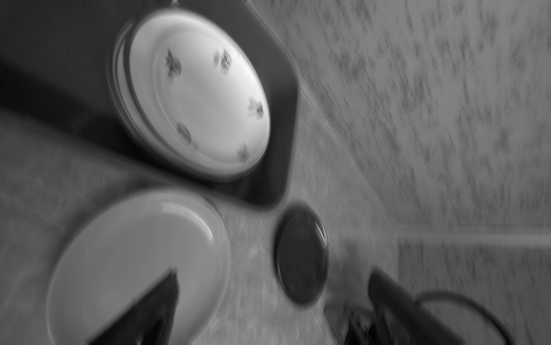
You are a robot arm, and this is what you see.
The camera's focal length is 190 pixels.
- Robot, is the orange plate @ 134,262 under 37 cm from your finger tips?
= yes
